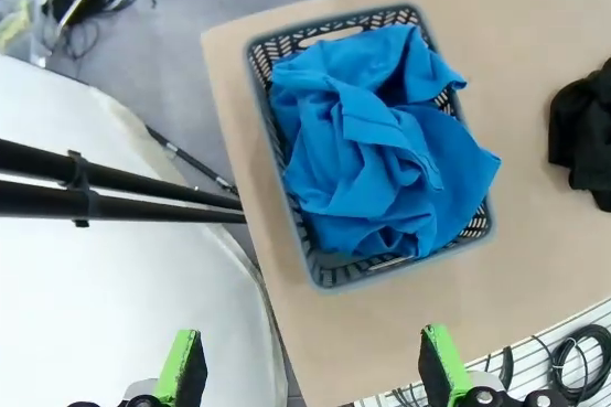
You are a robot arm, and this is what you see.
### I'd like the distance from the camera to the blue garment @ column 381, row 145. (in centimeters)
around 37.6 centimeters

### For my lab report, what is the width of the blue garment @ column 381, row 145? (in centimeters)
around 20.5 centimeters

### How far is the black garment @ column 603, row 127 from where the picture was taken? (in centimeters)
around 48.2 centimeters

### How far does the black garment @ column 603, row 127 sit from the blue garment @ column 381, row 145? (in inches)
around 14.5 inches

